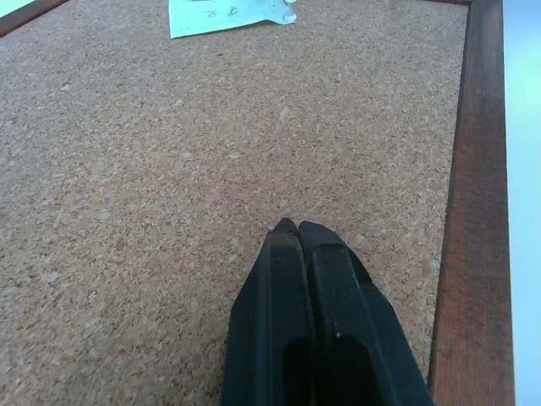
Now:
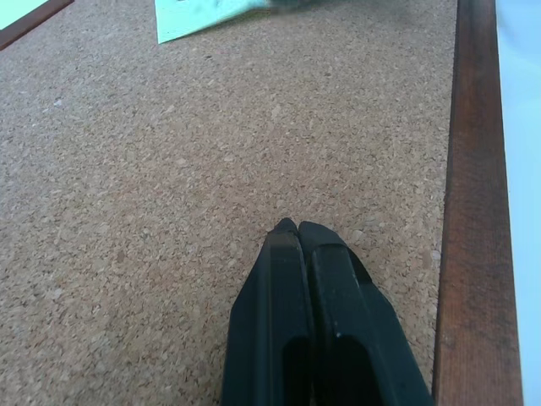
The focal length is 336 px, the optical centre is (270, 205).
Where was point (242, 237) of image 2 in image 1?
[244, 233]
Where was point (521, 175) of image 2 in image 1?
[522, 193]
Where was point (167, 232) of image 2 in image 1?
[169, 223]
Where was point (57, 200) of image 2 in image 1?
[59, 183]
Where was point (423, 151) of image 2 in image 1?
[428, 163]
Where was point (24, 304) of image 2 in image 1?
[19, 285]
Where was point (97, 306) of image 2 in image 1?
[93, 292]
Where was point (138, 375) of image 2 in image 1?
[131, 363]
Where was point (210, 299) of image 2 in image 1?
[209, 292]
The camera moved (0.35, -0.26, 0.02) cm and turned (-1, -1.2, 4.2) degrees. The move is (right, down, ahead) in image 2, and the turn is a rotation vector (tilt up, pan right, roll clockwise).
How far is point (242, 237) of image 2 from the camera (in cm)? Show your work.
Same point in image 1: (244, 233)
Lens distortion: small
Corrected for the turn = (244, 233) rotated by (1, 1.2, -4.2) degrees = (253, 229)
Shift in x = 253 - 242 = 11 px
Pixels from centre = 253 - 270 = -17 px
Depth = (focal length · move right - pixels from centre · move ahead) / shift = (336 · 0.35 - (-17) · 0.02) / 11 = (117.6 - (-0.34)) / 11 = 117.94 / 11 = 10.7 cm
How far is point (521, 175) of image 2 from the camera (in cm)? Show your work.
Same point in image 1: (522, 193)
Lens distortion: too large to triangulate
Depth by eye ≈ 11.2 cm
